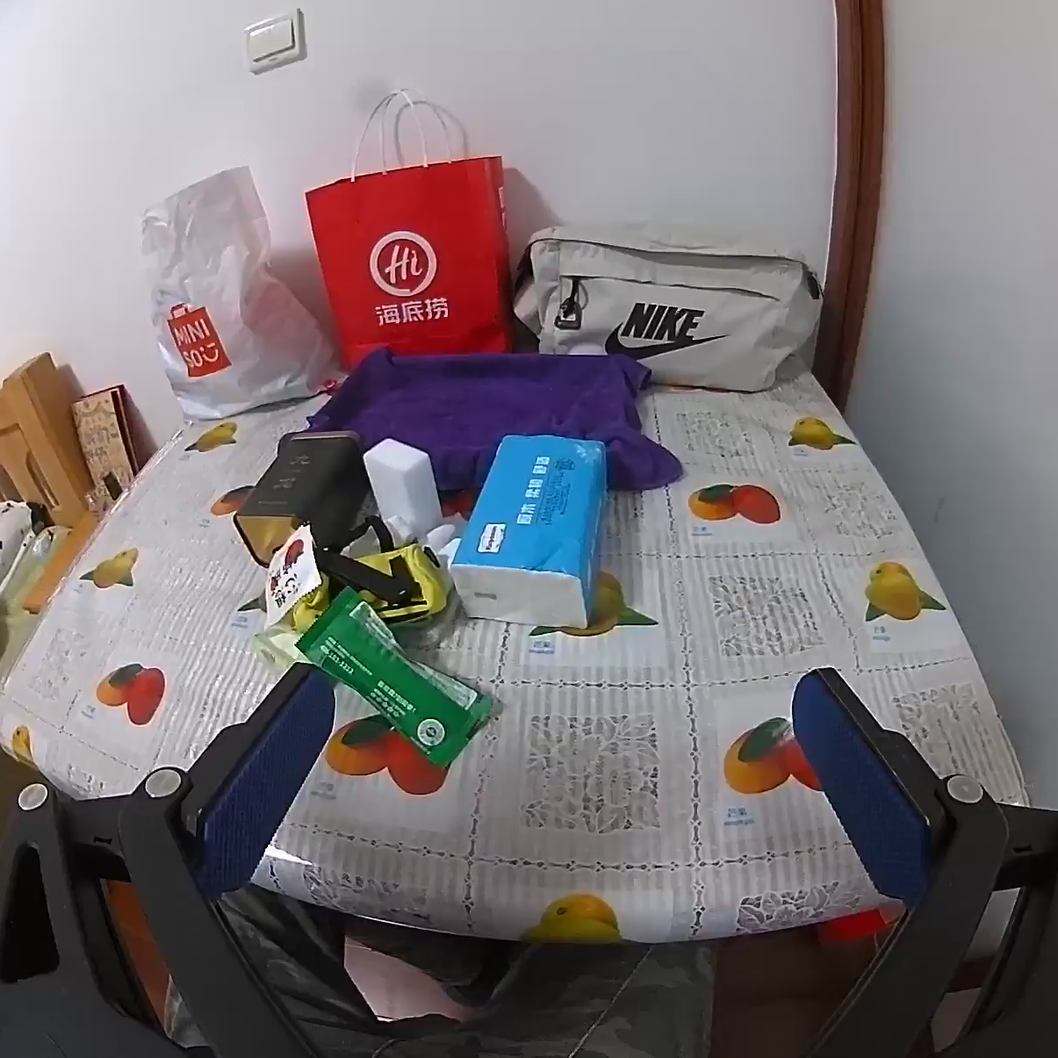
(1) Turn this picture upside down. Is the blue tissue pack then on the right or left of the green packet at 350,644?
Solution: Left
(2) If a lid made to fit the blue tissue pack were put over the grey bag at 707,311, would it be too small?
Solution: Yes
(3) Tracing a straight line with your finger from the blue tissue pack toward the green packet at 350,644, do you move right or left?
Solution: Left
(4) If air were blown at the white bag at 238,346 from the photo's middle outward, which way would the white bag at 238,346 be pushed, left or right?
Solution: Left
